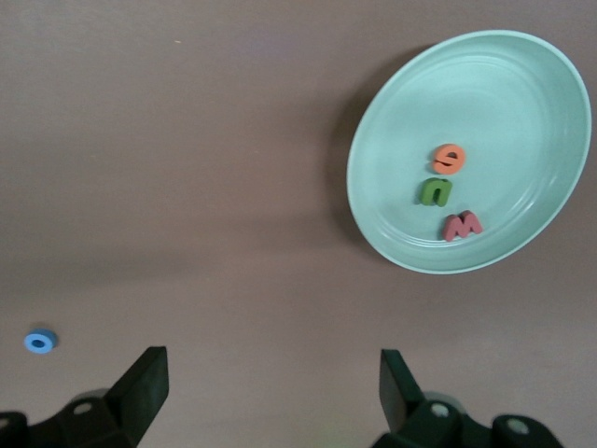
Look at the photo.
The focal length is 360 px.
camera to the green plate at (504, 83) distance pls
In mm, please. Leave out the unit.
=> 279
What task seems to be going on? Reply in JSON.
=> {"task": "putting toy letters on a plate"}
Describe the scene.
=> A mint green plate holding three small letter-shaped pieces, in orange, green and red, sits on a plain brownish surface. A small blue ring-shaped piece lies by itself at the left. Two black gripper fingers reach in from the bottom edge.
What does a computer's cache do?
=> It keeps frequently used data close at hand so it can be accessed faster.
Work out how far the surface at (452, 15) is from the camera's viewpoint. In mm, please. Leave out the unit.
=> 263
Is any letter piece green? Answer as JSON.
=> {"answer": "yes"}
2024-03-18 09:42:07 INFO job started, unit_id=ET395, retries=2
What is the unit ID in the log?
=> ET395
